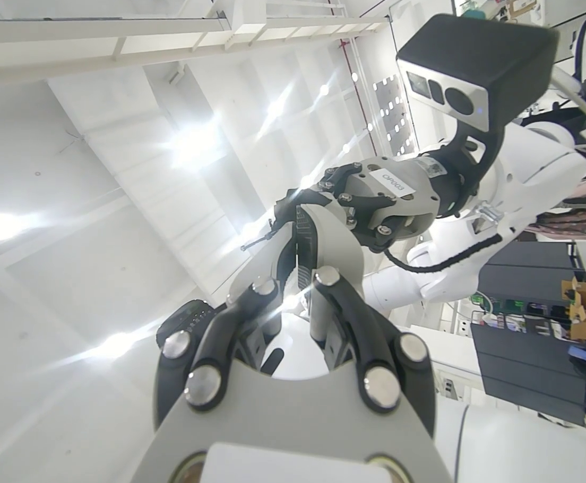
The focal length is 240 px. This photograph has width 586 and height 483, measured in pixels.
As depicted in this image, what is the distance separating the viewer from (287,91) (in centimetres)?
523.7

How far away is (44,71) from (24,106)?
100.5cm

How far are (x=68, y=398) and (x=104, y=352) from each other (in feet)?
2.243

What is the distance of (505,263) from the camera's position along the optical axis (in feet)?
13.357

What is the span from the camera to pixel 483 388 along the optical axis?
14.551ft

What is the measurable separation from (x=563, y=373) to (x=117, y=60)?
26.194 ft

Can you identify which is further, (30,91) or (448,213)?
(30,91)

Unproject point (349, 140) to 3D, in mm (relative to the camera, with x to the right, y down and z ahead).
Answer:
(1715, -3080, 6856)

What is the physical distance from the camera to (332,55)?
599.1 centimetres

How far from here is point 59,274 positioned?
12.580 feet

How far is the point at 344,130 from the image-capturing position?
21.985 ft

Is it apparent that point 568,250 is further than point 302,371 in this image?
Yes

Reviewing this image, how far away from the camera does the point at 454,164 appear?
189mm

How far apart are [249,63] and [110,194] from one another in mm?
3757

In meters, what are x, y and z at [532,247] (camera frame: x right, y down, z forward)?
(4.007, 0.076, 3.937)

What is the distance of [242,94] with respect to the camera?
15.427 ft

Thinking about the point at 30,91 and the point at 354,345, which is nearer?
the point at 354,345

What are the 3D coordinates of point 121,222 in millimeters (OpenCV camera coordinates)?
(-3052, -366, 4244)

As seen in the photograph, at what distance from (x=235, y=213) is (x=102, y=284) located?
266.5cm

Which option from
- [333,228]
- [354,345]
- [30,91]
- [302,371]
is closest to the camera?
[354,345]

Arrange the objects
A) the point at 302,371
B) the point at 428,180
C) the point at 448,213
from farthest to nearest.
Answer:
1. the point at 302,371
2. the point at 448,213
3. the point at 428,180

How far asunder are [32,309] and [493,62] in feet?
17.587

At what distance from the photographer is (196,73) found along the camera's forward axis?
409.8cm
